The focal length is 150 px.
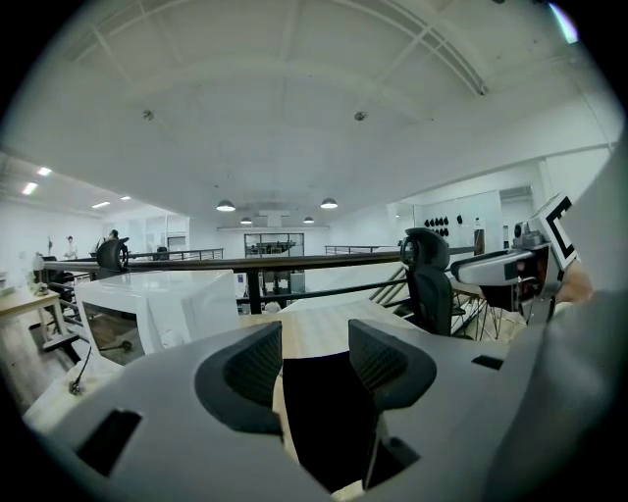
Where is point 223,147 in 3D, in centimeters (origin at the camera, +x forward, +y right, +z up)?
(248.1, -196.0, 219.6)

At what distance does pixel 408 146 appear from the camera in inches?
94.51

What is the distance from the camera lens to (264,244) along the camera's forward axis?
6.507 m

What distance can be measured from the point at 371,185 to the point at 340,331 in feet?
14.102

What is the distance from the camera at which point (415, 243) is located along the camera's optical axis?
22.27 inches

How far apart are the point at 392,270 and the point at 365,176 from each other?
276.3 centimetres

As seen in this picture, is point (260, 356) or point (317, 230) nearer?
point (260, 356)

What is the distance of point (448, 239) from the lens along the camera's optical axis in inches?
136.18

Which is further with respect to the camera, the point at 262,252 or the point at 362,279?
the point at 262,252

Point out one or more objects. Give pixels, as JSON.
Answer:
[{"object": "bag", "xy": [329, 412]}]

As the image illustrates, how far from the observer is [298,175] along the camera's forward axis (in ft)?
12.951

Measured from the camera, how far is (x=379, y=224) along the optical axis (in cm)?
426.6

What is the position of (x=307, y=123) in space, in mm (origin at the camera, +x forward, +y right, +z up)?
(2269, -143, 2390)

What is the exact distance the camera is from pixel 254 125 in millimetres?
2170

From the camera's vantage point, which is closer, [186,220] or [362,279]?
[362,279]

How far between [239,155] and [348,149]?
250.9 cm

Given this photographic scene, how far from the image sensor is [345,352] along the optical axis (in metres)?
0.390

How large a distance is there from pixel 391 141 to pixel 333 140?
1.310m
